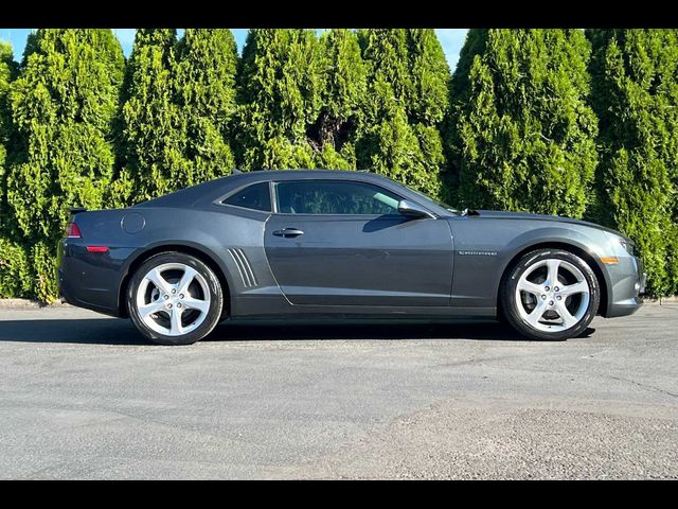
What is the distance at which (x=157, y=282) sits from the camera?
6.69 meters

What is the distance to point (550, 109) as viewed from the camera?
9859mm

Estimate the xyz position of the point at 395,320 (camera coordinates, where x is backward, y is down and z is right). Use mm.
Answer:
(-8219, 651, 558)

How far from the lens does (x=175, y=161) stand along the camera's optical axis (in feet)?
32.4

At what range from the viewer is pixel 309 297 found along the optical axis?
6660mm

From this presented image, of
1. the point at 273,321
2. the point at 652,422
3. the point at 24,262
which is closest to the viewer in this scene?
the point at 652,422

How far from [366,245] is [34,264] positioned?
5041 mm

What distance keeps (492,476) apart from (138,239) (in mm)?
4085

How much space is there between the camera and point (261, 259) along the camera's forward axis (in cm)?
668

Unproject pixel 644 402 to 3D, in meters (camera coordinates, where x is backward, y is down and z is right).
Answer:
(-4.64, 0.82, 1.70)

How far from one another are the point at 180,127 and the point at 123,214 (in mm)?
3390

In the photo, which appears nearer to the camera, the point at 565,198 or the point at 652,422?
the point at 652,422

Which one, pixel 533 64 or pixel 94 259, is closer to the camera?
pixel 94 259

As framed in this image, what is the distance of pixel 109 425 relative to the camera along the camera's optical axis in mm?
4301

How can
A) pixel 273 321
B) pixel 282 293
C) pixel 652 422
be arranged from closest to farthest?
pixel 652 422 < pixel 282 293 < pixel 273 321

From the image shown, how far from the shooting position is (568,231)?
6711 millimetres

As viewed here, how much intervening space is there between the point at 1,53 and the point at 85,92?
4.38 ft

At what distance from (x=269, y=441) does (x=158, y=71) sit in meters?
7.06

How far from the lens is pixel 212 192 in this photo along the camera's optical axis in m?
6.92

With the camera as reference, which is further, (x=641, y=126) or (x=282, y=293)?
(x=641, y=126)

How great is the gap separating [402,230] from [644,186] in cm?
435

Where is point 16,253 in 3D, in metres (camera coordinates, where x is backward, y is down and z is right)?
(-9.93, -0.01, -3.83)

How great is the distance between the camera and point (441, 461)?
3674 mm
